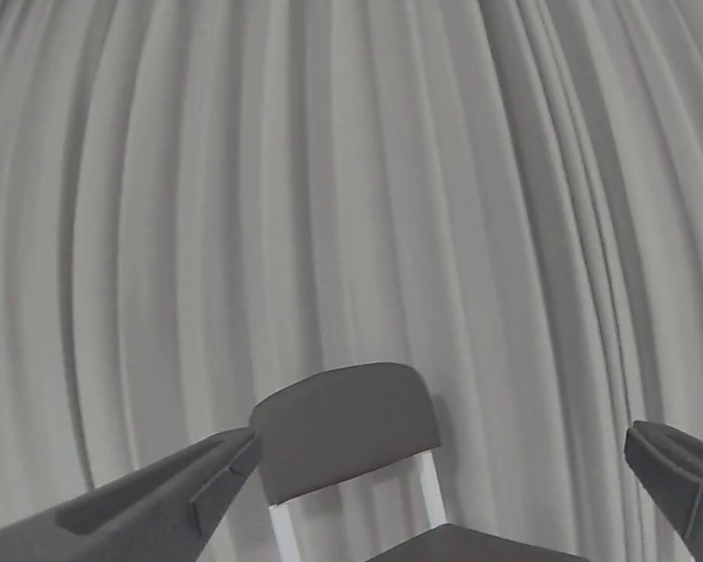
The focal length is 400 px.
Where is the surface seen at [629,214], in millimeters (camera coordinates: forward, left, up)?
(913, -753, 172)

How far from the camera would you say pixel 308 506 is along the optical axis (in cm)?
90.1

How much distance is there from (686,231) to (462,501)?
97.0 centimetres

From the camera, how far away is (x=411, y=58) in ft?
3.320

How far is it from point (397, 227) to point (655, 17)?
1.228 m

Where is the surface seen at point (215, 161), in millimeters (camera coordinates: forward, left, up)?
(1057, 377, 316)

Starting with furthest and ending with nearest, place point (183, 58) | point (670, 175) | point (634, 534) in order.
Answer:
point (183, 58) > point (670, 175) > point (634, 534)

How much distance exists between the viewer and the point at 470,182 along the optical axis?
0.973 meters

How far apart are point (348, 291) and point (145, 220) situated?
1.948 ft

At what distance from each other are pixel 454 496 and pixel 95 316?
103.3cm

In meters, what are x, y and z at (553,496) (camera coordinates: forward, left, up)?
(0.837, -0.464, -0.539)

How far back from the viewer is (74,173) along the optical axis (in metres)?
1.120

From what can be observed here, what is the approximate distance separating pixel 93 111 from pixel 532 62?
4.383ft

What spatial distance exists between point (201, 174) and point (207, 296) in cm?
31.9

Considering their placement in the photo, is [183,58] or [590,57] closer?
[590,57]

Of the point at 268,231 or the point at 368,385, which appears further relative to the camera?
the point at 268,231

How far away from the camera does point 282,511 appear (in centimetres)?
66.8

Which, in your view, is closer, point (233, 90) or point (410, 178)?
point (410, 178)

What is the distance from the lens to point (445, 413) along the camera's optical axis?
940 millimetres

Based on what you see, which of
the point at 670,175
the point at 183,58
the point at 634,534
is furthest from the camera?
the point at 183,58

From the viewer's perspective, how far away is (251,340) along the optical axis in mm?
1012

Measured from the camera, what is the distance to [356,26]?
106.1 cm

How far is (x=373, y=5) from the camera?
1.086 metres
